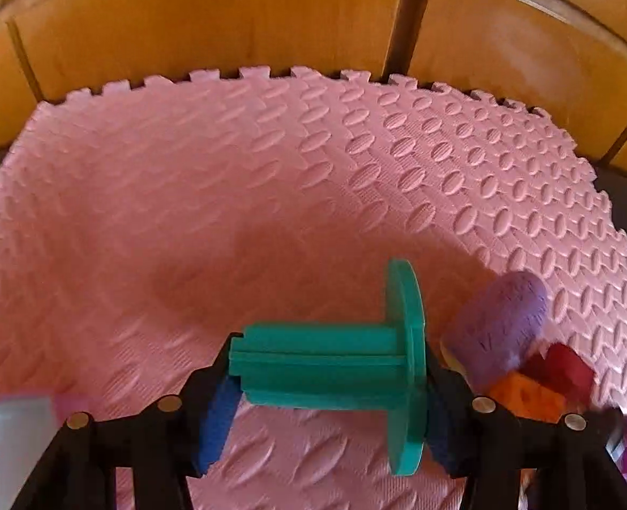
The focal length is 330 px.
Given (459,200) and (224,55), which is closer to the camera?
(459,200)

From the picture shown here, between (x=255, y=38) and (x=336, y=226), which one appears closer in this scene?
(x=336, y=226)

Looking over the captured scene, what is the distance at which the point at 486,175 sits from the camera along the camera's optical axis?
217 mm

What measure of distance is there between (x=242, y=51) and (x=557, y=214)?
29.9cm

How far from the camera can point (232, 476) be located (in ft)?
0.375

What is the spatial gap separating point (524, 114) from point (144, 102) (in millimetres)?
372

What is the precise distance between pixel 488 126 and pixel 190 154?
9.81 inches

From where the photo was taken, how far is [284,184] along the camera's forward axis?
193mm

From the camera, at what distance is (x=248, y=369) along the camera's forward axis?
95 mm

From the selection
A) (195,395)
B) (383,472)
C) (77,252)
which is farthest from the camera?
(77,252)

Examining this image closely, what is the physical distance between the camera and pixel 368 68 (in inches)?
10.61

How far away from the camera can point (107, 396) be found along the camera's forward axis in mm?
123

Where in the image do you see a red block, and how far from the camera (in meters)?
(566, 369), 0.113 meters

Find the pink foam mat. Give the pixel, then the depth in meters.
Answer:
(220, 200), 0.183 meters

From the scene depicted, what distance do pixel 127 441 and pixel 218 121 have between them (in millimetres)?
212

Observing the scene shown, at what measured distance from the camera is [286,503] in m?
0.110

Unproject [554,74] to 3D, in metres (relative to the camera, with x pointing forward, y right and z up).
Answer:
(0.249, 0.265, 0.200)

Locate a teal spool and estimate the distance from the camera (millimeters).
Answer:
[328, 361], 95 millimeters

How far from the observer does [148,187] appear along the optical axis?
184 millimetres

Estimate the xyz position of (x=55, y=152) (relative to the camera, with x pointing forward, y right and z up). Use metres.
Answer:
(0.196, -0.211, 0.082)

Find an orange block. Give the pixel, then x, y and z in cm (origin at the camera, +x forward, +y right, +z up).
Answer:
(531, 396), at (11.6, 9.9, -6.5)
